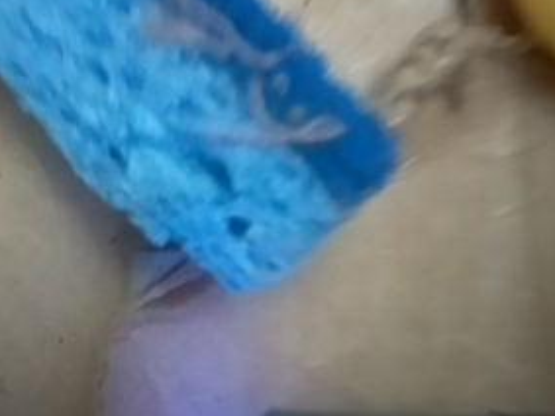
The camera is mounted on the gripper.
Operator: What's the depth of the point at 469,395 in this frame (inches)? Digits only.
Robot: 3
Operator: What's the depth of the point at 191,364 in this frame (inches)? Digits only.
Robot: 3
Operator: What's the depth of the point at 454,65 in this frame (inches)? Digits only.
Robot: 3
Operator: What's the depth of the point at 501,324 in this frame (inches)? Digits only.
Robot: 3
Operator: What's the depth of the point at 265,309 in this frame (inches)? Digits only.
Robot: 3
